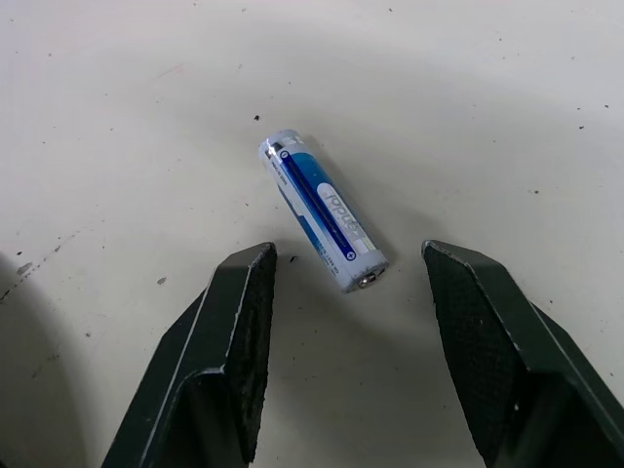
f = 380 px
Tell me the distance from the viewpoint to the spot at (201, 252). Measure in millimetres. around 102 mm
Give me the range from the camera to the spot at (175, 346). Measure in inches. around 2.5 in
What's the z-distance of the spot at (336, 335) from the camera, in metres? around 0.092 m
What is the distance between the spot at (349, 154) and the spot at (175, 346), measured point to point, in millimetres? around 74 mm
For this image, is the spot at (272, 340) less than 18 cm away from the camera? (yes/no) yes
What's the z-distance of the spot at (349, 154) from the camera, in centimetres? around 11.4 cm
